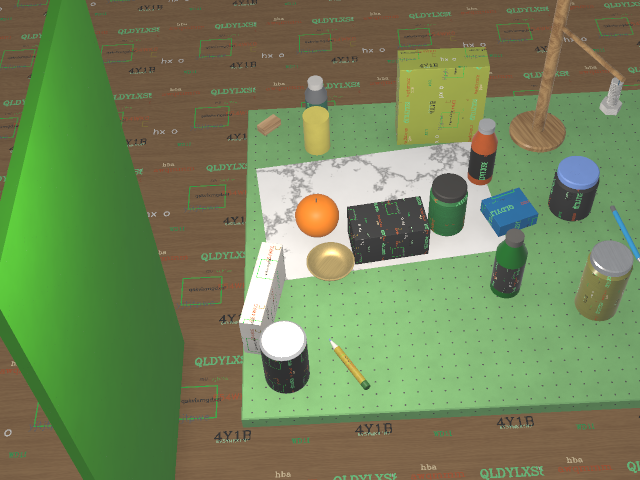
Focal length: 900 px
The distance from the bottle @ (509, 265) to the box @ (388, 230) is 0.7 ft.
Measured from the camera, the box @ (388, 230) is 5.2 ft away.
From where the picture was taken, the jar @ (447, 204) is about 5.2 ft away.
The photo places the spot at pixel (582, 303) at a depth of 5.0 ft.
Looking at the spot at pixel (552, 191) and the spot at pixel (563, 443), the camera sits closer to the spot at pixel (552, 191).
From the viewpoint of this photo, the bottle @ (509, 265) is 4.9 ft away.
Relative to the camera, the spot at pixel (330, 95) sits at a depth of 10.6 ft.
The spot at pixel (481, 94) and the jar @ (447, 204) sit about 0.8 ft from each other.
